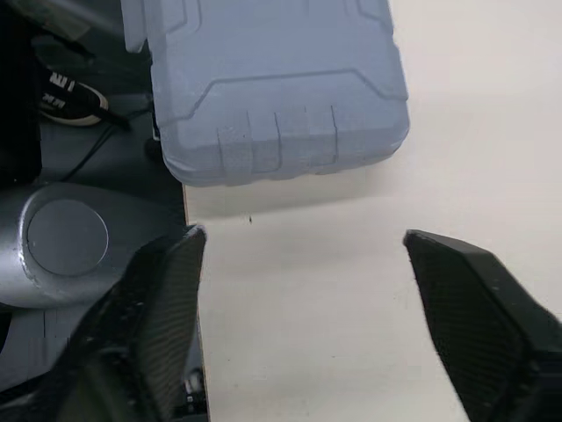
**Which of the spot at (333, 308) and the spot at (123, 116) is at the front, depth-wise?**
the spot at (333, 308)

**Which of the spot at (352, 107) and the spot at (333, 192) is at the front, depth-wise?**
the spot at (352, 107)

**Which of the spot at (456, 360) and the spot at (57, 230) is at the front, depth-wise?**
the spot at (456, 360)

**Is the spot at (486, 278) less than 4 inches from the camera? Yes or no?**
yes

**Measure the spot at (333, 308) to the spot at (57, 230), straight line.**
7.6 inches

